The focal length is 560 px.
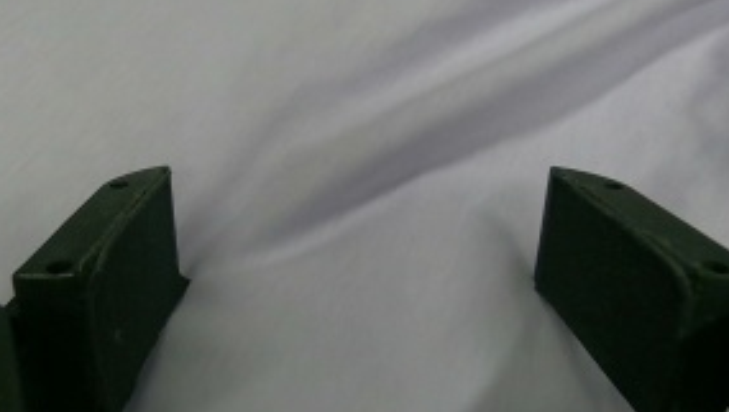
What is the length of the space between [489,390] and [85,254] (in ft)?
0.256

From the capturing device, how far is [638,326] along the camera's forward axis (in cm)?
7.9

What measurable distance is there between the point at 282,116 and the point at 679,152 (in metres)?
0.095

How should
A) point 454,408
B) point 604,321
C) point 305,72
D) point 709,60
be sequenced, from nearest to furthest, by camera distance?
point 604,321 < point 454,408 < point 305,72 < point 709,60

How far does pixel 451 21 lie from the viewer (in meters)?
0.143

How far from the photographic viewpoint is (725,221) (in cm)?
13.3

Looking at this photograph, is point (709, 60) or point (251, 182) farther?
point (709, 60)

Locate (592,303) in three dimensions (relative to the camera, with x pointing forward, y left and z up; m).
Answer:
(0.088, -0.034, -0.014)

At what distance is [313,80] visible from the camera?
0.131m

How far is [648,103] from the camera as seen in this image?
0.147 meters

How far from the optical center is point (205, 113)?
0.124 metres

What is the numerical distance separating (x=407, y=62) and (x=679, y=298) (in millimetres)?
85

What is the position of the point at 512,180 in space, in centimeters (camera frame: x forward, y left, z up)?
(12.7, -3.2, 0.6)

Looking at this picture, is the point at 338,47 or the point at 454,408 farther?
the point at 338,47

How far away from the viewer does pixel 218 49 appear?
0.131 m

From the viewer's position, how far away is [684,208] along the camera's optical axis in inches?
5.13

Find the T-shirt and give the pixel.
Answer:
(377,60)

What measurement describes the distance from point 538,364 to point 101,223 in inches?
2.97
